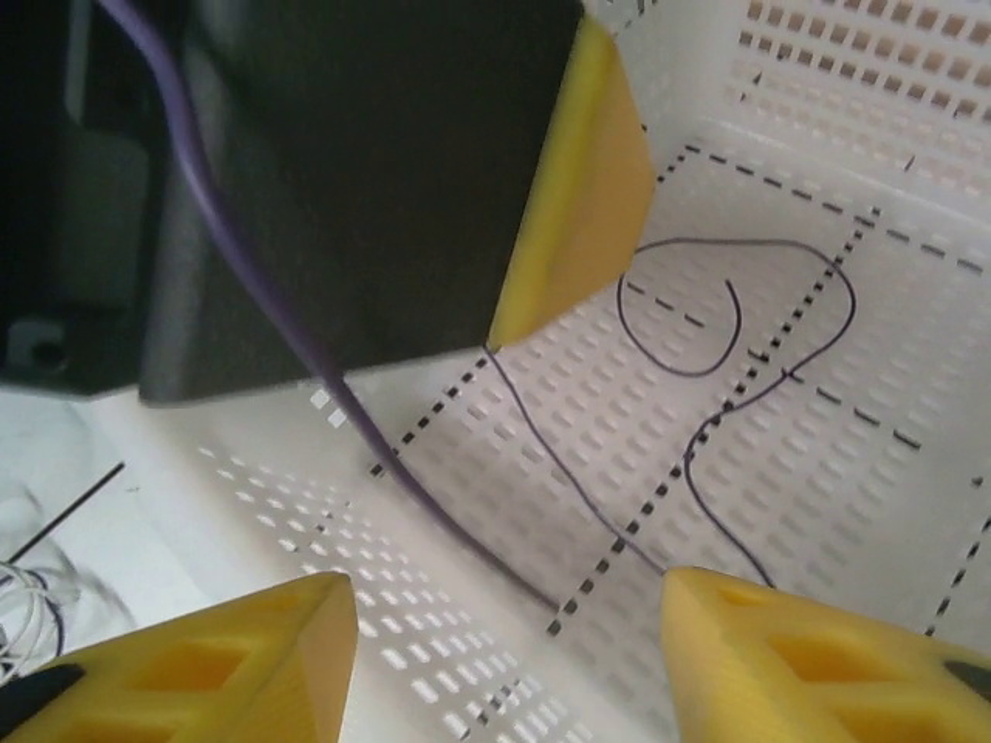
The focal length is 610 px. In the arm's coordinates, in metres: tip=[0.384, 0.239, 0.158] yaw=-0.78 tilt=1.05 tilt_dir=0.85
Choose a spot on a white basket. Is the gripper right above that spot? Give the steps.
White basket: pixel (827, 124)
Spot straight below the gripper: (551, 704)
Gap right in the picture ≈ 0.156 m
Gap up in the picture ≈ 0.253 m
Picture right, in the arm's axes = (cos(yaw), sin(yaw)) = (cos(-0.78), sin(-0.78)) = (0.711, -0.703)
Picture up, in the arm's axes = (-sin(yaw), cos(yaw)) = (0.703, 0.711)
Move = gap right × picture right + gap up × picture up = 0.156 × (0.711, -0.703) + 0.253 × (0.703, 0.711) = (0.289, 0.070) m
New position = tip + move = (0.384, 0.239) + (0.289, 0.070) = (0.673, 0.309) m
Distance to move = √(0.289² + 0.070²) = 0.297 m
Lined up (within 0.02 m)? 0.297 ≥ 0.02, so no
